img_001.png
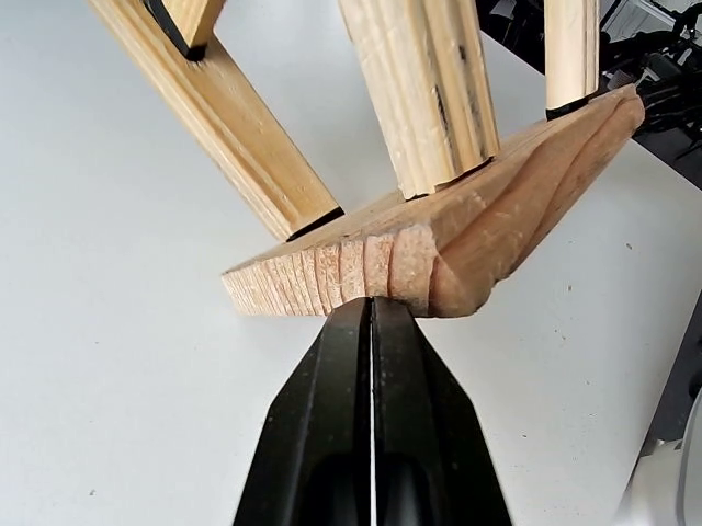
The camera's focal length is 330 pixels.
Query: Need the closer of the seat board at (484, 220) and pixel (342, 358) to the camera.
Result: pixel (342, 358)
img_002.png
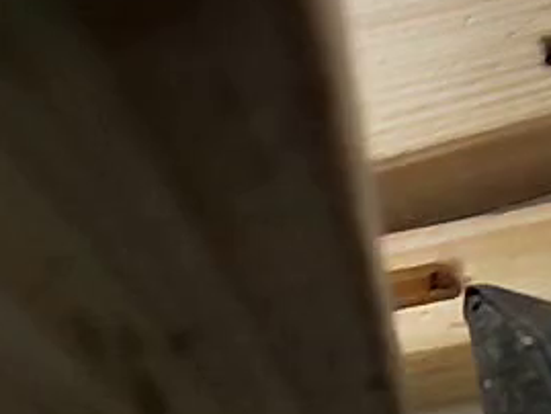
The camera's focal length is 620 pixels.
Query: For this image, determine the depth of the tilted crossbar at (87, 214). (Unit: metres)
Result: 0.035 m
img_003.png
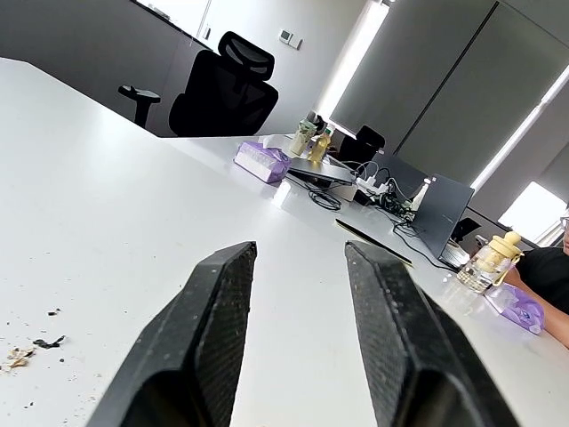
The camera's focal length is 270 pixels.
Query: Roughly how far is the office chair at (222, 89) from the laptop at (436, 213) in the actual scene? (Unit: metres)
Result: 1.296 m
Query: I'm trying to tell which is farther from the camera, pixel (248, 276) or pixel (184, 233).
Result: pixel (184, 233)
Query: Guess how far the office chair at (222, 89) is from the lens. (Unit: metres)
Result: 1.519 m
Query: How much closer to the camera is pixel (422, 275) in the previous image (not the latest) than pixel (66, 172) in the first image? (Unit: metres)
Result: 0.056 m
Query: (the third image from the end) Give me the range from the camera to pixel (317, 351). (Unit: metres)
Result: 0.073 m
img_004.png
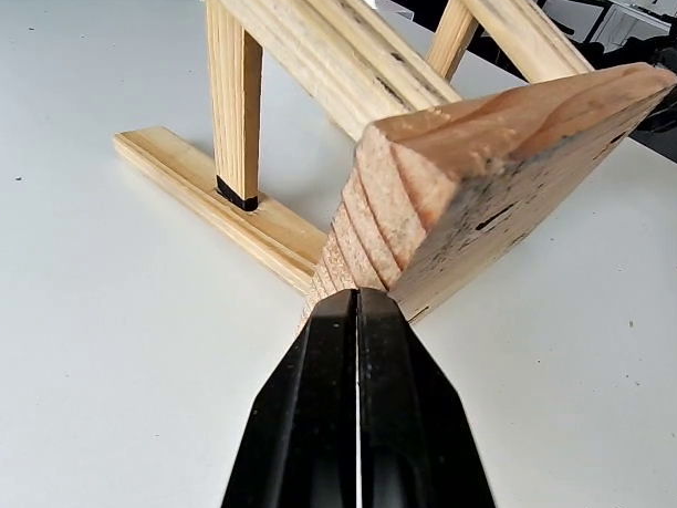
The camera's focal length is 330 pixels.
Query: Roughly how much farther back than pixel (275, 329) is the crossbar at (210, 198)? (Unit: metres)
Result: 0.039 m
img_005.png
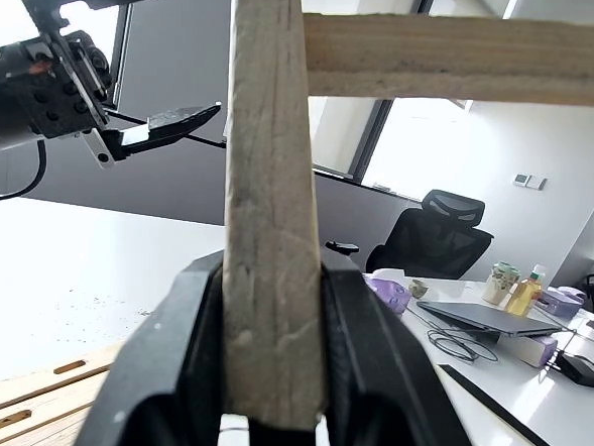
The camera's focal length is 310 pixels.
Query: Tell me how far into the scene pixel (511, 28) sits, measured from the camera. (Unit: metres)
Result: 0.125 m
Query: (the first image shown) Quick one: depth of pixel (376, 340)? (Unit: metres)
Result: 0.074 m
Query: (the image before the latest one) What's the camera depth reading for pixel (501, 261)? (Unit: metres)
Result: 0.260 m
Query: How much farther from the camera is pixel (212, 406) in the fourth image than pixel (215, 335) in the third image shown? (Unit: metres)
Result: 0.088 m
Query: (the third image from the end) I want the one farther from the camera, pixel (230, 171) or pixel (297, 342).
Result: pixel (230, 171)
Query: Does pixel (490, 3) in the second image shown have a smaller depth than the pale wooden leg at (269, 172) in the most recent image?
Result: no
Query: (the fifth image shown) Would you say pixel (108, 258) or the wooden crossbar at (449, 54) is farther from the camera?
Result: pixel (108, 258)
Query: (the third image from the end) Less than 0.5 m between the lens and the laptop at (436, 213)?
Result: no
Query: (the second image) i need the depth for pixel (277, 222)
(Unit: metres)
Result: 0.036 m
